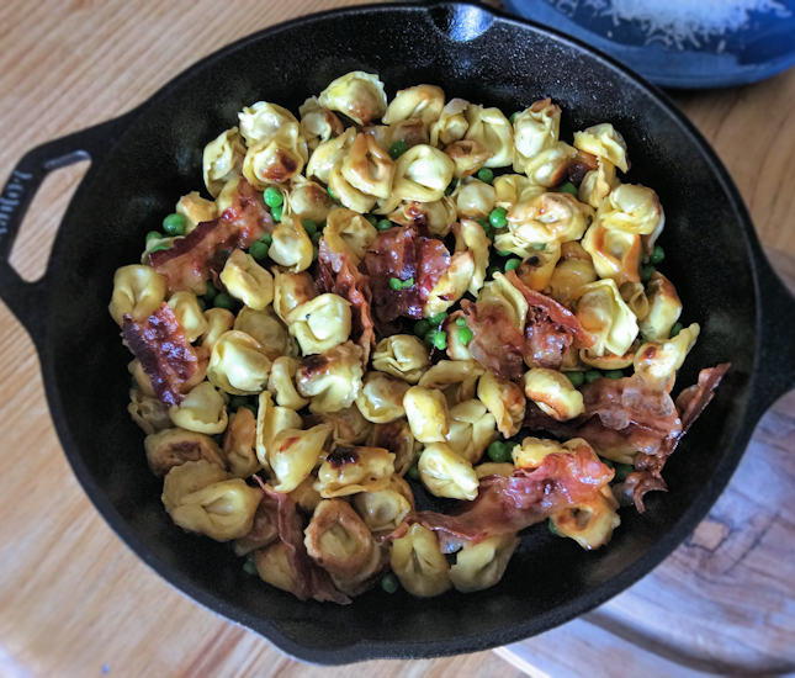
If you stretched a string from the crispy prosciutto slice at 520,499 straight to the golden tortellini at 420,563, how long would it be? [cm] 4.7 cm
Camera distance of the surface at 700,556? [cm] 54.8 cm
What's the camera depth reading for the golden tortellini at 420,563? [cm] 51.9 cm
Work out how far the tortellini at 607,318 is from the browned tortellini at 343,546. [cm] 14.4 cm
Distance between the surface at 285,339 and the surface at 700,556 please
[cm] 19.9 cm
